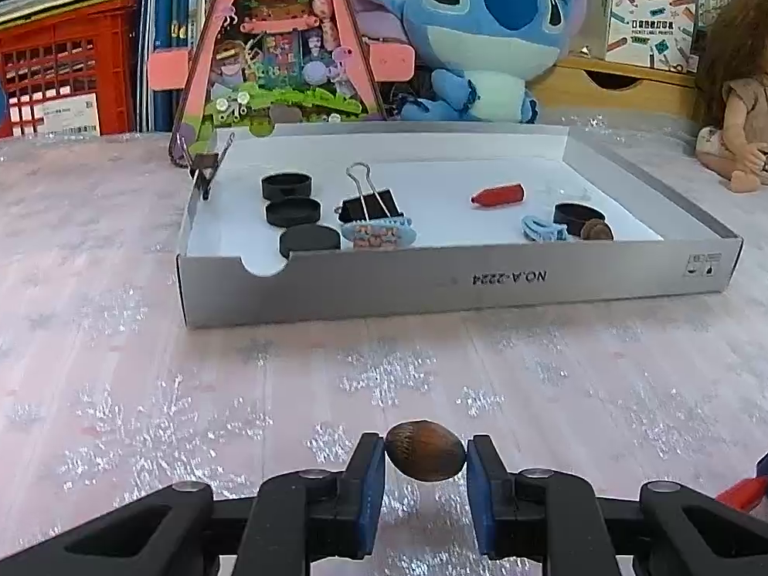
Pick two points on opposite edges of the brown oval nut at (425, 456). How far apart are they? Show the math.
Real span: about 1.7 cm
Opposite edges: (425, 420), (425, 482)
Span in the image = 482 - 420 = 62 px
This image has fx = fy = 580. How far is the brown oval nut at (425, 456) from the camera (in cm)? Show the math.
Distance from the camera = focal length * real span / span in the image = 580 * 1.7 / 62 = 15.9 cm
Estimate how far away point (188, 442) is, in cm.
18.6
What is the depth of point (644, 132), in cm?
58.7
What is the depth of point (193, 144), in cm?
42.6
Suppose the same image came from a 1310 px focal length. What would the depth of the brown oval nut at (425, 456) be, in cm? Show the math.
Distance from the camera = focal length * real span / span in the image = 1310 * 1.7 / 62 = 35.9 cm
